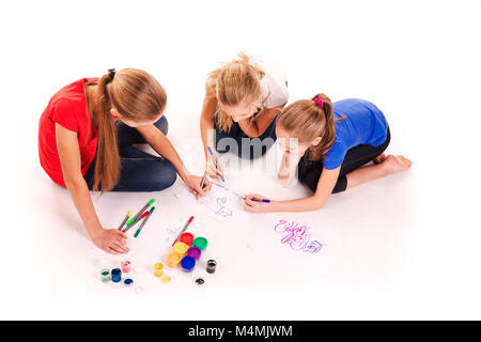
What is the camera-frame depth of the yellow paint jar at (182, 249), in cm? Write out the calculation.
Edges: (173, 245), (187, 252)
Physical size parallel to the image plane ≈ 6.6 cm
Size in the image = √((187 − 173)² + (252 − 245)²) = 16 px
Focal length ≈ 410 px
Distance = focal length × physical size / size in the image = 410 × 6.6 / 16 = 169.1 cm
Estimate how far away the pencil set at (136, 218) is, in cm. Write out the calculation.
Edges: (155, 199), (122, 232)
Physical size parallel to the image plane ≈ 21.3 cm
Size in the image = √((155 − 122)² + (232 − 199)²) = 47 px
Distance = focal length × physical size / size in the image = 410 × 21.3 / 47 = 185.8 cm
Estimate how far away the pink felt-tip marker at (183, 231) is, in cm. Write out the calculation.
Edges: (193, 215), (173, 245)
Physical size parallel to the image plane ≈ 16.1 cm
Size in the image = √((193 − 173)² + (245 − 215)²) = 36 px
Distance = focal length × physical size / size in the image = 410 × 16.1 / 36 = 183.4 cm
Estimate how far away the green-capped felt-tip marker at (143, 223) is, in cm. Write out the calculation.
Edges: (154, 206), (134, 237)
Physical size parallel to the image plane ≈ 16.9 cm
Size in the image = √((154 − 134)² + (237 − 206)²) = 37 px
Distance = focal length × physical size / size in the image = 410 × 16.9 / 37 = 187.3 cm
